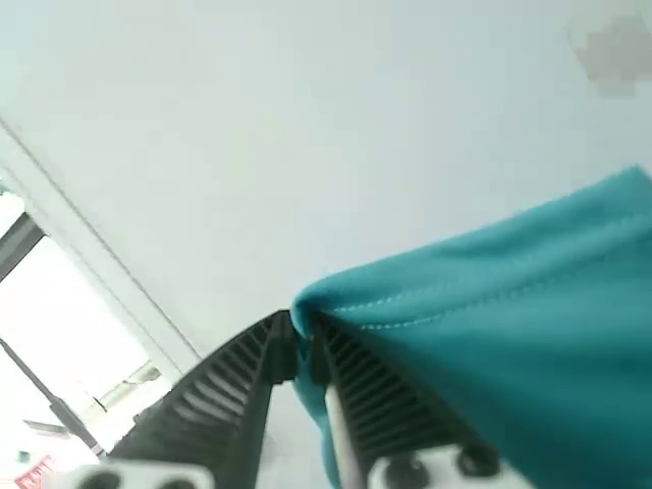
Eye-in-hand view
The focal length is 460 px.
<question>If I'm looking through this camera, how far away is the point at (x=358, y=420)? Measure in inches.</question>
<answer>3.5 in</answer>
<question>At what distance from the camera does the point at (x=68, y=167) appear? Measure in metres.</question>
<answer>0.429 m</answer>
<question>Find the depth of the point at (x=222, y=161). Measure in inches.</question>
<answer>15.7 in</answer>
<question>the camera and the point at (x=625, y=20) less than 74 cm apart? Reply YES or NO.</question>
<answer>YES</answer>
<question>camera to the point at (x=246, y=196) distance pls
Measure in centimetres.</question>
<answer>40.7 cm</answer>
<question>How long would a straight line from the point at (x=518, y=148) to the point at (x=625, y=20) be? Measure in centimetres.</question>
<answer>10.2 cm</answer>
